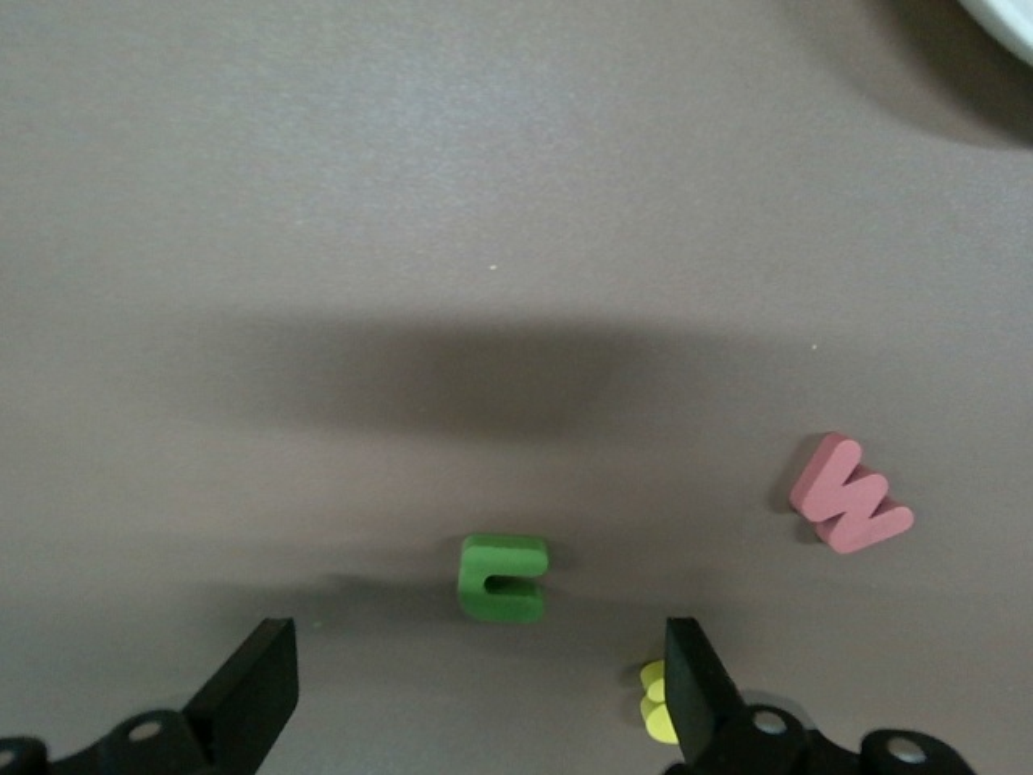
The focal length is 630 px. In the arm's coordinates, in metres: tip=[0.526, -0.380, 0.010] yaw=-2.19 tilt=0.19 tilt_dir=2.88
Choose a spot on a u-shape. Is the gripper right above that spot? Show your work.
U-shape: pixel (504, 577)
Going straight down, the gripper lands at: (481, 606)
Gap right in the picture ≈ 0.007 m
Gap up in the picture ≈ 0.004 m
Picture right, in the arm's axes = (cos(yaw), sin(yaw)) = (cos(-2.19), sin(-2.19)) = (-0.580, -0.814)
Picture up, in the arm's axes = (-sin(yaw), cos(yaw)) = (0.814, -0.580)
Move = gap right × picture right + gap up × picture up = 0.007 × (-0.580, -0.814) + 0.004 × (0.814, -0.580) = (-0.001, -0.008) m
Goal = tip + move = (0.526, -0.380) + (-0.001, -0.008) = (0.525, -0.388) m
Length of the move = √((-0.001)² + (-0.008)²) = 0.008 m
Lined up (within 0.02 m)? 0.008 < 0.02, so yes
